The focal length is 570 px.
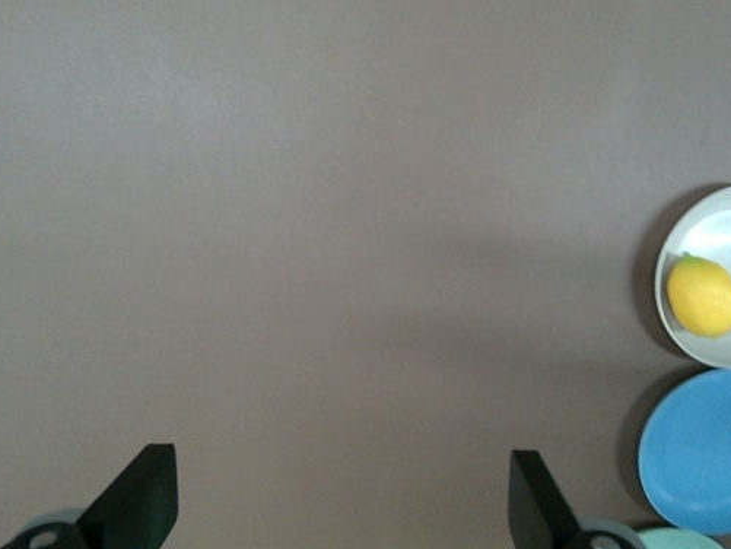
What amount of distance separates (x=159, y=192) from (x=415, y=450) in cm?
38.4

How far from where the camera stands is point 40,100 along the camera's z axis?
542 millimetres

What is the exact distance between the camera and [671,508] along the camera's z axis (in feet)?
2.091

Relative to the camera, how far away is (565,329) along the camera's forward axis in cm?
61.1

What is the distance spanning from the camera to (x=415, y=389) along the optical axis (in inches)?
24.17

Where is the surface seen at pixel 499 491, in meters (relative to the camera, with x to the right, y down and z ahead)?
(0.153, 0.246, 0.641)

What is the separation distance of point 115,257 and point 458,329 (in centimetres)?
36.0

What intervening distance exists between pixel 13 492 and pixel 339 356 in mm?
376

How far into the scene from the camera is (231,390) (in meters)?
0.604

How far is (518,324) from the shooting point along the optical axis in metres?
0.608

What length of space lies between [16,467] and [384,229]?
1.517ft

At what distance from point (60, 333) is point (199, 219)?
0.185 meters

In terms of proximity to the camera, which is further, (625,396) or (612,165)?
(625,396)

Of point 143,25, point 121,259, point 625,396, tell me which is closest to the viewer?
point 143,25

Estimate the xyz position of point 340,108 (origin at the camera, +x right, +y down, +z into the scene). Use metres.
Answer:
(-0.024, -0.164, 0.558)

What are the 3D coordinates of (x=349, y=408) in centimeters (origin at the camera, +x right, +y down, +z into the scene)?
(-1.7, 14.4, 61.4)

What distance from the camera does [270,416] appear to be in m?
0.611

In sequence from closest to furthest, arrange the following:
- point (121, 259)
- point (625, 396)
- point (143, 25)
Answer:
1. point (143, 25)
2. point (121, 259)
3. point (625, 396)

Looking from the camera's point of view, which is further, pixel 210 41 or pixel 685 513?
pixel 685 513

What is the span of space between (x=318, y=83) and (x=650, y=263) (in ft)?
1.308

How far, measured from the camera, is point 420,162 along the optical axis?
22.51 inches

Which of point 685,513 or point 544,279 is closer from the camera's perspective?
point 544,279

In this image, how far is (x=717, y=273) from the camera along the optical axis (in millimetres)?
556
